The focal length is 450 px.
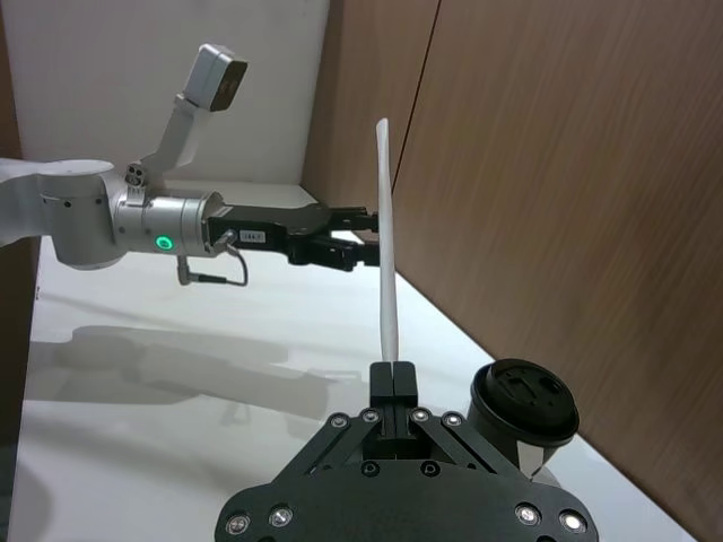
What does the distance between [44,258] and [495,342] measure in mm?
615

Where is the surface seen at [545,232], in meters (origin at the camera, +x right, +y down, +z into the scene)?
(0.211, -0.045, 0.514)

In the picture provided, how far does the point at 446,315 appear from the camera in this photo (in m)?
0.669

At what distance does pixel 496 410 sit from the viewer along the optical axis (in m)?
0.352

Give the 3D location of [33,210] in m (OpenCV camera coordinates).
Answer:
(-0.268, -0.049, 0.357)

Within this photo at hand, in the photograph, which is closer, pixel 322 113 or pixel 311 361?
pixel 311 361

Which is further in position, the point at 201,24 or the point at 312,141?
the point at 312,141

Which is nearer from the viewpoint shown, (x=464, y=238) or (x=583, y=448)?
(x=583, y=448)

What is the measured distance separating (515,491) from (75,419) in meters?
0.404

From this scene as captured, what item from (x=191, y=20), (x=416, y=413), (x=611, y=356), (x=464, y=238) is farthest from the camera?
(x=191, y=20)

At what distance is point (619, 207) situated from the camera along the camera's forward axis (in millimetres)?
438

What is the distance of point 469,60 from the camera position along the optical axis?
0.596 metres

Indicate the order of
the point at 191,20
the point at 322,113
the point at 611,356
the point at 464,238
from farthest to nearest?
1. the point at 322,113
2. the point at 191,20
3. the point at 464,238
4. the point at 611,356

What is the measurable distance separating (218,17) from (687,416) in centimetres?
92.7

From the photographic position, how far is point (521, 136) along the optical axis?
0.533 m

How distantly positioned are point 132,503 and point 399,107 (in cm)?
64.7

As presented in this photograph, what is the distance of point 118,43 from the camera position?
76.9cm

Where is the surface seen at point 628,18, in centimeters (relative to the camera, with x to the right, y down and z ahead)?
(25.2, -24.0, 41.8)

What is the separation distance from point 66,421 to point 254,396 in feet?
0.527

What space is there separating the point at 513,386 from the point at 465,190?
329mm

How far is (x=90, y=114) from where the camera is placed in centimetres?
80.7

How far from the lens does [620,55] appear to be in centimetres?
42.6

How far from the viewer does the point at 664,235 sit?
40.5 centimetres
